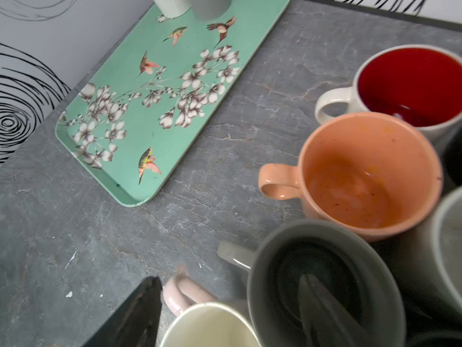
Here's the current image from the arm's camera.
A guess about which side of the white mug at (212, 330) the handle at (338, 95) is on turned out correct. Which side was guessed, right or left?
right
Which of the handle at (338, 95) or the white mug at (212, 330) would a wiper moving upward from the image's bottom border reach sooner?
the white mug
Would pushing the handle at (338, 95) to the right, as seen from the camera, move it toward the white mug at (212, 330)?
no
